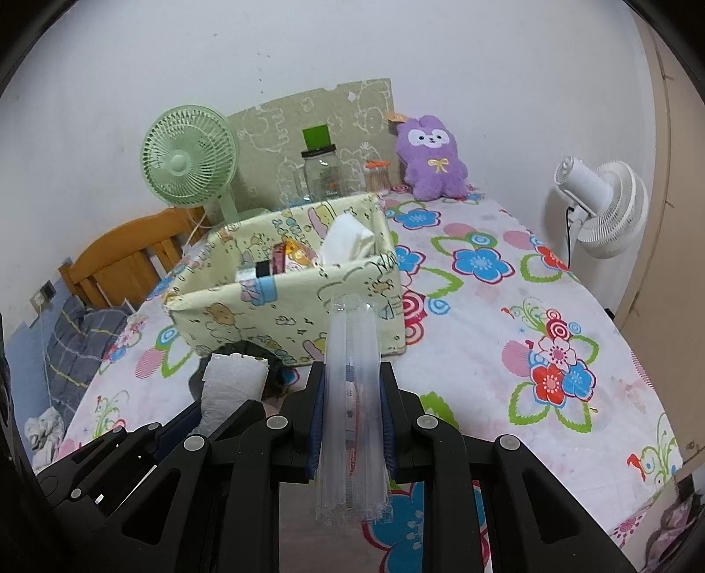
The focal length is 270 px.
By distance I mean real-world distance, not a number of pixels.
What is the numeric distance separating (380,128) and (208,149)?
1.289 ft

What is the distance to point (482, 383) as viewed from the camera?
19.0 centimetres

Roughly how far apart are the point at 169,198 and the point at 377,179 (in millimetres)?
449

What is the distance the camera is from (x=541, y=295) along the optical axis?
24.7 cm

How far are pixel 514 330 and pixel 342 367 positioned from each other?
194 millimetres

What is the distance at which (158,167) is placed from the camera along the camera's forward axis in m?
0.380

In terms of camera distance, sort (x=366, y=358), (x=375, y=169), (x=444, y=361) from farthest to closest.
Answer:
(x=375, y=169) → (x=444, y=361) → (x=366, y=358)

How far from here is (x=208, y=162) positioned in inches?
15.70

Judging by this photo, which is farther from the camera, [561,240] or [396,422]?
[561,240]

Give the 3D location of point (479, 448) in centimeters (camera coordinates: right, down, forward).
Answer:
(4.0, 4.5, 6.8)

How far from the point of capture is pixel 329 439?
8.7 cm

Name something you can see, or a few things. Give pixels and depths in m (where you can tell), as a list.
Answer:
- tissue pack (229, 383): 0.134 m
- box (287, 308): 0.190 m
- clear plastic sleeve (352, 388)
- whole white fan (604, 206)

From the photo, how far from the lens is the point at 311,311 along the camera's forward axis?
0.631 ft

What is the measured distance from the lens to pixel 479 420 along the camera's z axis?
0.167 metres

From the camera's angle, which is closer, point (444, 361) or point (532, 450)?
point (532, 450)

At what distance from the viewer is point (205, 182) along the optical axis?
1.395ft

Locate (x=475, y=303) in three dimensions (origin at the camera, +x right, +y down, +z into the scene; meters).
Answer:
(0.129, 0.002, 0.260)

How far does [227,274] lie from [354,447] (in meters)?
0.269
